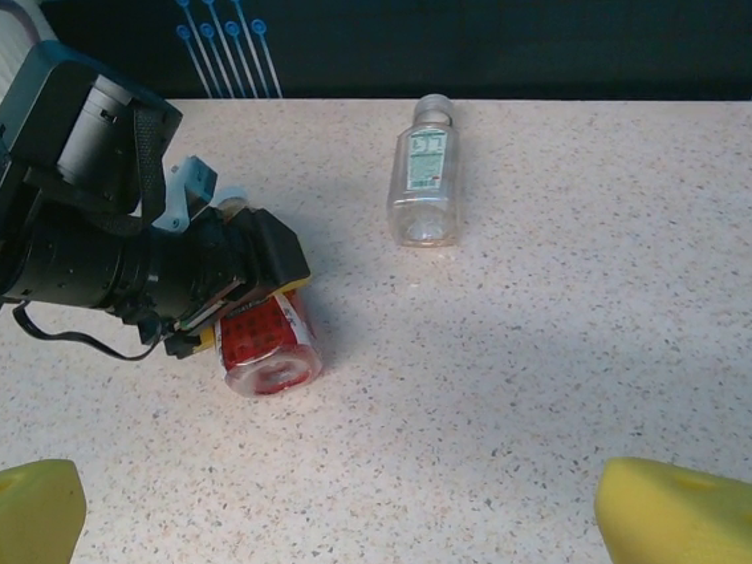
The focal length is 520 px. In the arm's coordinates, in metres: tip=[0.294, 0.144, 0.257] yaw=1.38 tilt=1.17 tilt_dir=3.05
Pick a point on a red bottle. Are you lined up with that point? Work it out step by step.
Red bottle: pixel (268, 347)
Going straight down, the gripper lands: below the picture
Error right in the picture ~ -0.086 m
Error up in the picture ~ 0.163 m
Picture right, in the arm's axes = (cos(yaw), sin(yaw)) = (cos(1.38), sin(1.38)) = (0.190, 0.982)
Picture up, in the arm's axes = (-sin(yaw), cos(yaw)) = (-0.982, 0.190)
Move = error right * picture right + error up * picture up = -0.086 * (0.190, 0.982) + 0.163 * (-0.982, 0.190) = (-0.176, -0.053) m
Target = tip + move = (0.294, 0.144) + (-0.176, -0.053) = (0.118, 0.091) m
Distance to move = sqrt((-0.176)**2 + (-0.053)**2) = 0.184 m
Lined up (within 0.02 m)? 0.184 >= 0.02, so no
